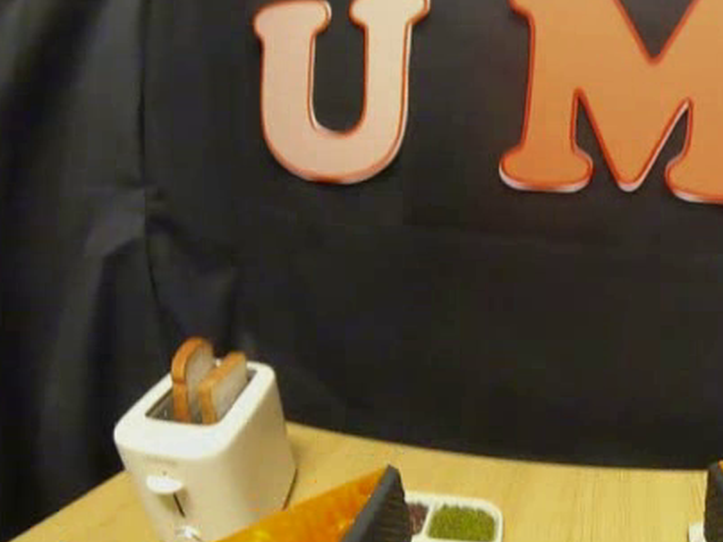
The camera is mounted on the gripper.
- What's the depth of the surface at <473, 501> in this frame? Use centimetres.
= 61.5
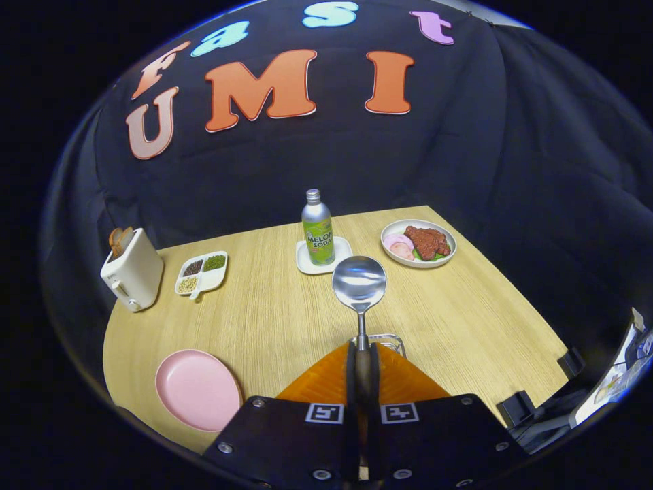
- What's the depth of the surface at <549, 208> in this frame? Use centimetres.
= 42.5
